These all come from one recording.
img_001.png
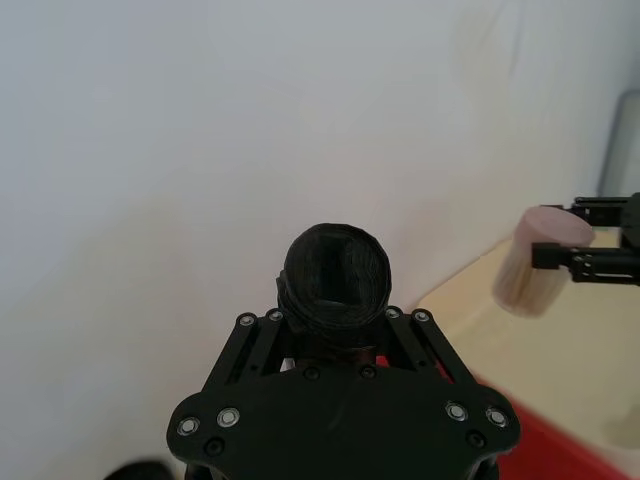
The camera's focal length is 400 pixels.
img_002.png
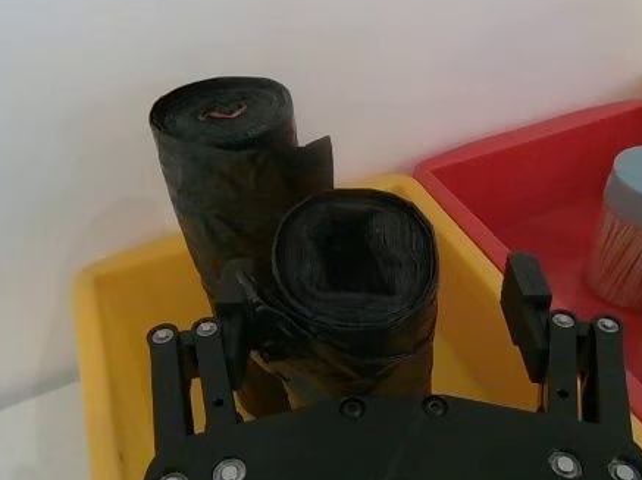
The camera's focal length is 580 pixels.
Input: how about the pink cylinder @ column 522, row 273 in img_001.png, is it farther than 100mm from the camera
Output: yes
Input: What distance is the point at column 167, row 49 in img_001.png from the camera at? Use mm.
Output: 212
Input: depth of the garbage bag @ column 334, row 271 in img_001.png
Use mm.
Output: 150
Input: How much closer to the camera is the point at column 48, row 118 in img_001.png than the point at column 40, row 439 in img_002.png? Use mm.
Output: 116
